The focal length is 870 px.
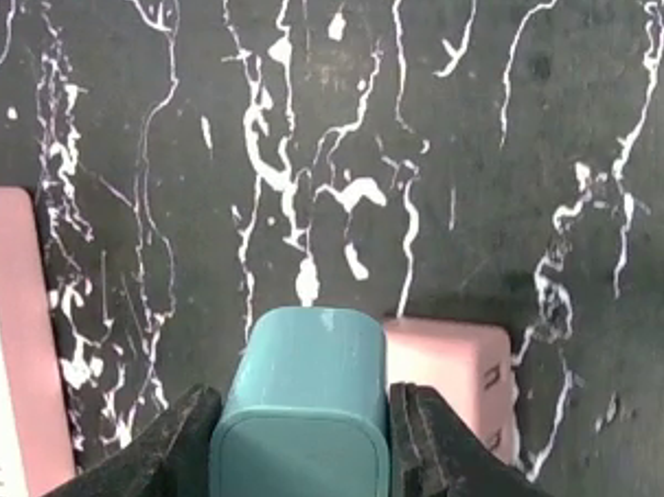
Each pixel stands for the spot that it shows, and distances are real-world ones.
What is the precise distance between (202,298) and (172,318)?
17mm

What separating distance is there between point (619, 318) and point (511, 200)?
4.1cm

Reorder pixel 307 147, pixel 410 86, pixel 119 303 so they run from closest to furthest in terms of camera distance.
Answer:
pixel 410 86, pixel 307 147, pixel 119 303

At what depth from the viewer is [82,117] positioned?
0.318 metres

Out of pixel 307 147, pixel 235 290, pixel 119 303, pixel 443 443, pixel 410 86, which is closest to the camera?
pixel 443 443

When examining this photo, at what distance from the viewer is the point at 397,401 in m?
0.133

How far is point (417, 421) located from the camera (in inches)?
4.70

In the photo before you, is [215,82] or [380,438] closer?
[380,438]

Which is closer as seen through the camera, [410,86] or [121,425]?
[410,86]

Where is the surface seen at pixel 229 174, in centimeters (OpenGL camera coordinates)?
(-3.3, 2.4, -28.1)

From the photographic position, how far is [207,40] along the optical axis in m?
0.280

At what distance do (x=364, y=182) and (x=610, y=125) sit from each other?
73 mm

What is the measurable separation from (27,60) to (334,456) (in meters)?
0.256

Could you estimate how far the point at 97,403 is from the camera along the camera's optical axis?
13.17 inches

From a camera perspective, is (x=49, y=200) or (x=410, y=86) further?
(x=49, y=200)

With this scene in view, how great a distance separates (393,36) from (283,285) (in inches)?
3.31

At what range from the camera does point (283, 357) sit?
5.52 inches

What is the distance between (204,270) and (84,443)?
4.04 inches

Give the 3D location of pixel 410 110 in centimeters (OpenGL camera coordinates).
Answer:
(2.2, 3.8, -24.1)

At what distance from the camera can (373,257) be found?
253 mm

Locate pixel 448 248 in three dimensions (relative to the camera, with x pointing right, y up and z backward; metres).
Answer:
(0.032, 0.000, -0.239)

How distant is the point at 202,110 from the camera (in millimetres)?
284

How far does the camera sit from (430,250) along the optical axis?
0.242m
